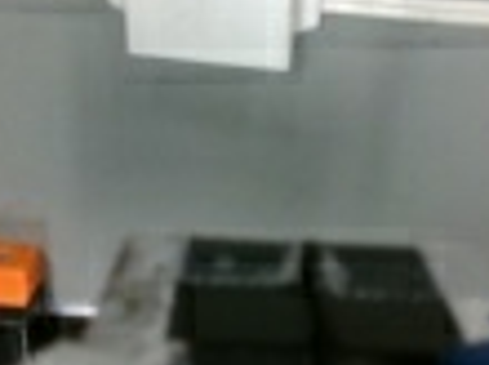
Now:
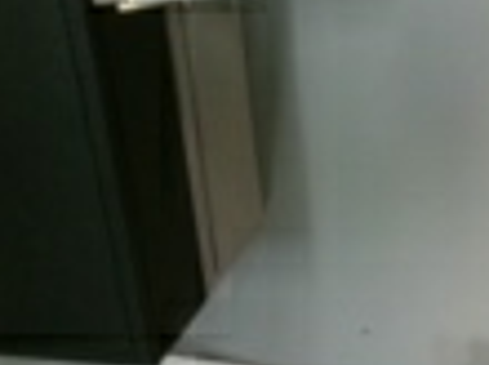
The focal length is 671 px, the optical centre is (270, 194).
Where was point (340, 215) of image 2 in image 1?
out of view
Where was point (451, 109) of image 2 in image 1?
out of view
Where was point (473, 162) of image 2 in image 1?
out of view
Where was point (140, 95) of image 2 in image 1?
out of view
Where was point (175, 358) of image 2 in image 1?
out of view
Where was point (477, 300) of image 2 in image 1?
out of view
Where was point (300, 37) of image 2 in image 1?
out of view
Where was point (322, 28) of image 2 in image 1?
out of view
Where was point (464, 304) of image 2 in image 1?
out of view
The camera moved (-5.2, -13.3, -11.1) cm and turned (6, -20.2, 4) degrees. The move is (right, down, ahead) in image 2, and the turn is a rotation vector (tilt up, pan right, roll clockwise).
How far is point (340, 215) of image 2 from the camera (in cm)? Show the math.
Match in image 1: out of view, so can't triangulate
Depth by eye ≈ 29.7 cm
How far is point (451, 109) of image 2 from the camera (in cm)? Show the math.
Match in image 1: out of view, so can't triangulate
Depth by eye ≈ 26.8 cm
